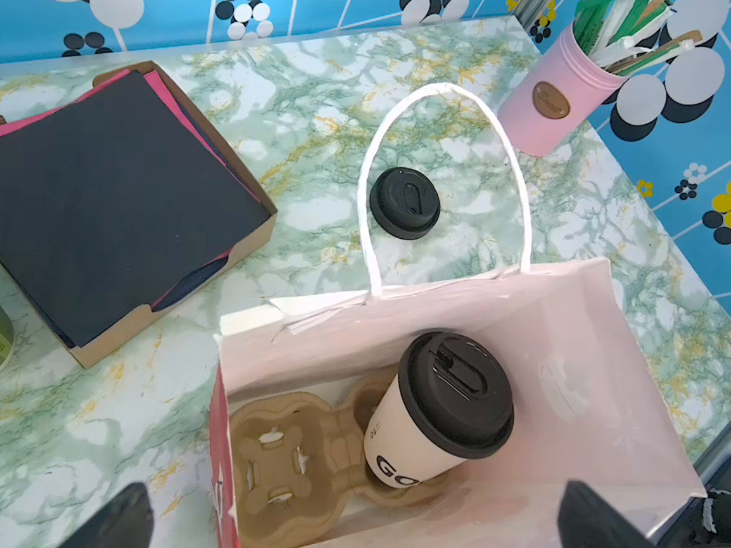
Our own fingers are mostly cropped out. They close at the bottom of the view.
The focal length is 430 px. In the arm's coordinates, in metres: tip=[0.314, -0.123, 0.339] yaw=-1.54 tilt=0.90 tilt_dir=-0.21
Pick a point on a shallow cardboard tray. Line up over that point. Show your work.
Shallow cardboard tray: pixel (122, 333)
Where the gripper would land: (251, 471)
Offset right in the picture ≈ -0.114 m
Offset up in the picture ≈ 0.102 m
Picture right, in the arm's axes = (cos(yaw), sin(yaw)) = (cos(-1.54), sin(-1.54)) = (0.031, -1.000)
Picture up, in the arm's axes = (-sin(yaw), cos(yaw)) = (1.000, 0.031)
Move = offset right × picture right + offset up × picture up = -0.114 × (0.031, -1.000) + 0.102 × (1.000, 0.031) = (0.098, 0.117) m
Target = tip + move = (0.314, -0.123) + (0.098, 0.117) = (0.412, -0.006) m
Length of the move = √(0.098² + 0.117²) = 0.153 m
Lined up before moving (within 0.02 m)? 0.153 ≥ 0.02, so no
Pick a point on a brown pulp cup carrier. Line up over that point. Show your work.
Brown pulp cup carrier: pixel (277, 473)
Where the gripper would land: (251, 471)
Offset right in the picture ≈ 0.020 m
Offset up in the picture ≈ -0.002 m
Picture right, in the arm's axes = (cos(yaw), sin(yaw)) = (cos(-1.54), sin(-1.54)) = (0.031, -1.000)
Picture up, in the arm's axes = (-sin(yaw), cos(yaw)) = (1.000, 0.031)
Move = offset right × picture right + offset up × picture up = 0.020 × (0.031, -1.000) + (-0.002) × (1.000, 0.031) = (-0.001, -0.020) m
Target = tip + move = (0.314, -0.123) + (-0.001, -0.020) = (0.313, -0.143) m
Length of the move = √((-0.001)² + (-0.020)²) = 0.02002 m
Lined up before moving (within 0.02 m)? 0.02002 ≥ 0.02, so no
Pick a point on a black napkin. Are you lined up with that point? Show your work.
Black napkin: pixel (101, 204)
Where the gripper would land: (251, 471)
Offset right in the picture ≈ -0.147 m
Offset up in the picture ≈ 0.204 m
Picture right, in the arm's axes = (cos(yaw), sin(yaw)) = (cos(-1.54), sin(-1.54)) = (0.031, -1.000)
Picture up, in the arm's axes = (-sin(yaw), cos(yaw)) = (1.000, 0.031)
Move = offset right × picture right + offset up × picture up = -0.147 × (0.031, -1.000) + 0.204 × (1.000, 0.031) = (0.199, 0.153) m
Target = tip + move = (0.314, -0.123) + (0.199, 0.153) = (0.513, 0.030) m
Length of the move = √(0.199² + 0.153²) = 0.251 m
Lined up (within 0.02 m)? 0.251 ≥ 0.02, so no
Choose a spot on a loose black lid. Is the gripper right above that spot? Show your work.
Loose black lid: pixel (403, 204)
Where the gripper would land: (251, 471)
Offset right in the picture ≈ 0.153 m
Offset up in the picture ≈ 0.258 m
Picture right, in the arm's axes = (cos(yaw), sin(yaw)) = (cos(-1.54), sin(-1.54)) = (0.031, -1.000)
Picture up, in the arm's axes = (-sin(yaw), cos(yaw)) = (1.000, 0.031)
Move = offset right × picture right + offset up × picture up = 0.153 × (0.031, -1.000) + 0.258 × (1.000, 0.031) = (0.263, -0.145) m
Target = tip + move = (0.314, -0.123) + (0.263, -0.145) = (0.577, -0.268) m
Length of the move = √(0.263² + (-0.145)²) = 0.300 m
Lined up (within 0.02 m)? 0.300 ≥ 0.02, so no
